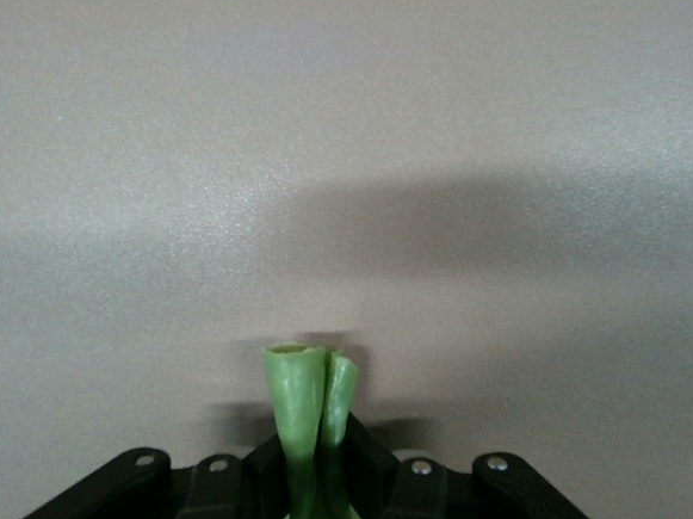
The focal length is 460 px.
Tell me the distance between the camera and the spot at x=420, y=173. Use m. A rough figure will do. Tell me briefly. I'd estimate 0.14m.
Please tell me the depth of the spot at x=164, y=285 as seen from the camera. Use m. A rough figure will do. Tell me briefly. That's 0.15m.
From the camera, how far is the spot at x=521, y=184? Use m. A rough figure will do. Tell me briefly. About 0.14m.
